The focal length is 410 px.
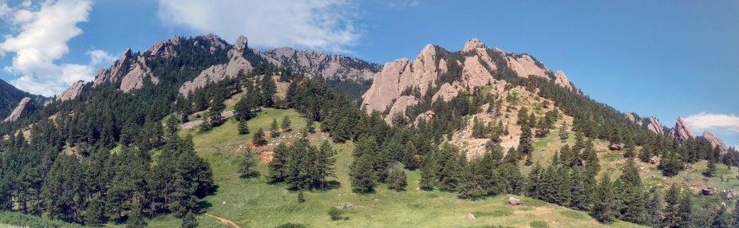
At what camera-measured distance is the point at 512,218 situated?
6103cm

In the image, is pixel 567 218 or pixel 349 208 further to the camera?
pixel 349 208

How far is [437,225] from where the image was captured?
60.6 m

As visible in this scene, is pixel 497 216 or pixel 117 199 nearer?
pixel 497 216

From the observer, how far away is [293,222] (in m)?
71.1

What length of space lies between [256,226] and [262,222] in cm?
189

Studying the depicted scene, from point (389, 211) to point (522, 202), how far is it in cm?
2408

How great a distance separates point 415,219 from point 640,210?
4233 centimetres

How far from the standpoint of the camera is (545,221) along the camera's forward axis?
58.2 m

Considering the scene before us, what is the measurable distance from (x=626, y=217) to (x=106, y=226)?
9409 cm

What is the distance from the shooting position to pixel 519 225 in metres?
56.6

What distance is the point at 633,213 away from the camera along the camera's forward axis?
73000 mm

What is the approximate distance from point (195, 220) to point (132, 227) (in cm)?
1082

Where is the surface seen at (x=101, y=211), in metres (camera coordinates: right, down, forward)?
(-50.67, 18.50, 77.62)

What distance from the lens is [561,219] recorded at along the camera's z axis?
59656mm

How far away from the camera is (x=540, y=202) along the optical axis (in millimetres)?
73438

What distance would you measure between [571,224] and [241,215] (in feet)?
190

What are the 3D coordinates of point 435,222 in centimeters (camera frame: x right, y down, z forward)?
(998, 1651, 6219)

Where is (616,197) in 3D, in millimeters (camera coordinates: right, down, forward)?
(40605, 13710, 67438)

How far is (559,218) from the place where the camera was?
6016cm
